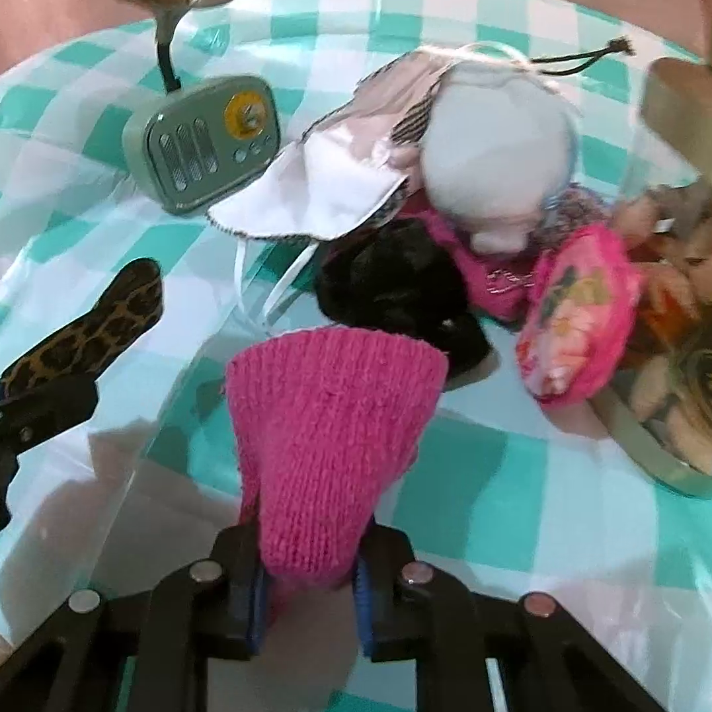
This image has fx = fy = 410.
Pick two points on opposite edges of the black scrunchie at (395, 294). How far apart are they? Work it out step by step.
True span ≈ 7.4 cm
Edges: (350, 241), (464, 374)
Span in pixels = √((464 − 350)² + (374 − 241)²) = 175 px
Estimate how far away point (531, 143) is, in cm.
14.5
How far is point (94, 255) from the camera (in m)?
0.26
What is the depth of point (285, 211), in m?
0.18
